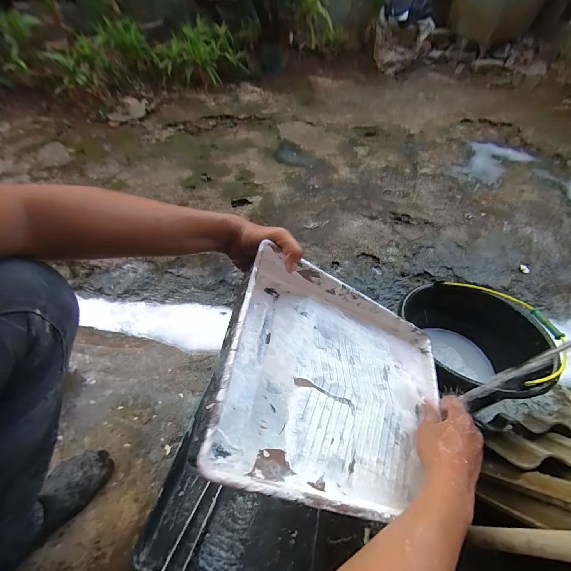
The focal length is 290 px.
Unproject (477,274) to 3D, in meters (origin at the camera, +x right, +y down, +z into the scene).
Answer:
(0.607, -0.034, 0.924)

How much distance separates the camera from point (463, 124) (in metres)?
1.748

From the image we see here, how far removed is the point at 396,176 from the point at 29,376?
1.397m

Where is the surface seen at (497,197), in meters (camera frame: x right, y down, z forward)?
(0.873, -0.361, 1.202)

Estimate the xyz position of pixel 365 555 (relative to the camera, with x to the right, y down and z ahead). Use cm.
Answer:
(7.1, 24.2, 26.2)

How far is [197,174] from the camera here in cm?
133.1

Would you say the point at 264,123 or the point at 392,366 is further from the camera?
the point at 264,123

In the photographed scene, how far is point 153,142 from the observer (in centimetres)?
160.5

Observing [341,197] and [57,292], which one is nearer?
[57,292]

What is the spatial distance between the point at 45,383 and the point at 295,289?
13.28 inches

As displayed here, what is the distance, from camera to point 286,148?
1.552 meters

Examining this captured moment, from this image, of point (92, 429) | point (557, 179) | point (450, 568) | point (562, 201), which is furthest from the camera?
point (557, 179)

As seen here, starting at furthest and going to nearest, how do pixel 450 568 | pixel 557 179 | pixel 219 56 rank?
pixel 219 56 > pixel 557 179 > pixel 450 568

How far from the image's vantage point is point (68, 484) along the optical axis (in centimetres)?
52.0

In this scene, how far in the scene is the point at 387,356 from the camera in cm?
48.2

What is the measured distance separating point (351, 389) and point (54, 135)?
207.2 centimetres

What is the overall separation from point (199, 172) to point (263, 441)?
1.267 metres

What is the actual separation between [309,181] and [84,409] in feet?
3.750

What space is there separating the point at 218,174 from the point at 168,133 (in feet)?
1.975

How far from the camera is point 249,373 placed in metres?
0.383

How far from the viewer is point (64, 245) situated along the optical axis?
1.160 feet

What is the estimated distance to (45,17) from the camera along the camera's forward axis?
6.192 feet

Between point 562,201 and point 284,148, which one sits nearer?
point 562,201
